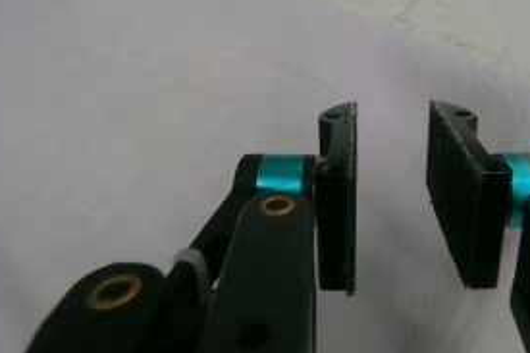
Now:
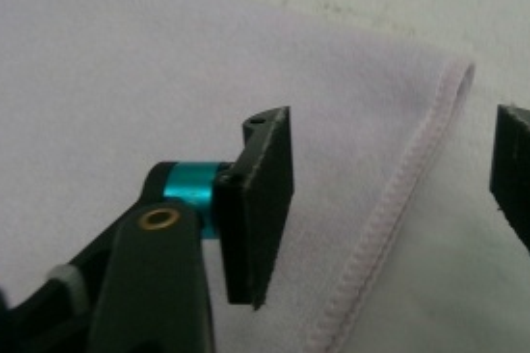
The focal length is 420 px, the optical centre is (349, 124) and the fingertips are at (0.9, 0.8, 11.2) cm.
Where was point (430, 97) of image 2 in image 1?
out of view
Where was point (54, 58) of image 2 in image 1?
[198, 50]
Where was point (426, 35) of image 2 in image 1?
out of view
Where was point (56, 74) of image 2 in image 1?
[200, 64]
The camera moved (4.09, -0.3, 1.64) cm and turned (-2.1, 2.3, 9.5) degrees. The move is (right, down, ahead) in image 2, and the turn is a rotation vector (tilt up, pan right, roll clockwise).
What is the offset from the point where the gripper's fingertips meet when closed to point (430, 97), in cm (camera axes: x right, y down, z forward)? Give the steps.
Match in image 1: out of view, so can't triangulate
Depth: about 14.4 cm
Right of the camera = (x - centre x) * depth / focal length = (430 - 349) * 14.4 / 420 = 2.8 cm
Down from the camera = (y - centre y) * depth / focal length = (97 - 124) * 14.4 / 420 = -0.9 cm
Offset = (right, down, depth) - fingertips = (2.8, -0.9, 14.4) - (0.9, 0.8, 11.2) = (1.9, -1.7, 3.2) cm
Would the fingertips close on that exact spot? no
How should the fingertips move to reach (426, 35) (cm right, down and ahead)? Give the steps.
Match in image 1: out of view, so can't triangulate
Depth: about 16.3 cm
Right of the camera = (x - centre x) * depth / focal length = (426 - 349) * 16.3 / 420 = 3.0 cm
Down from the camera = (y - centre y) * depth / focal length = (35 - 124) * 16.3 / 420 = -3.5 cm
Offset = (right, down, depth) - fingertips = (3.0, -3.5, 16.3) - (0.9, 0.8, 11.2) = (2.1, -4.3, 5.1) cm
Would the fingertips close on that exact spot? no
